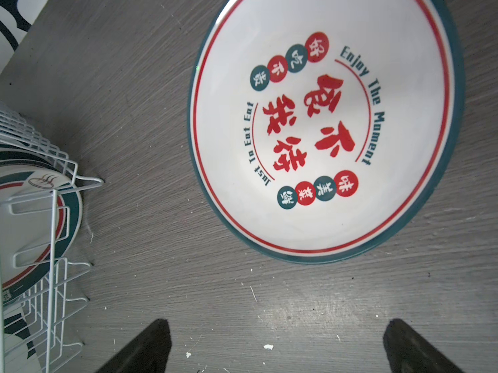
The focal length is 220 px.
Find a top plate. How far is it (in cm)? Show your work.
Position in the image: (328, 97)
Endpoints: (189, 131), (457, 131)
Size in pixels = 457 - 189 = 268 px
Physical size ≈ 20.0 cm
Distance from the camera = focal length * physical size / size in pixels = 220 * 20.0 / 268 = 16.4 cm
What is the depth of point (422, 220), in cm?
16.6
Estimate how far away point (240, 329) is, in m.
0.26
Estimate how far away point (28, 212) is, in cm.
28.6
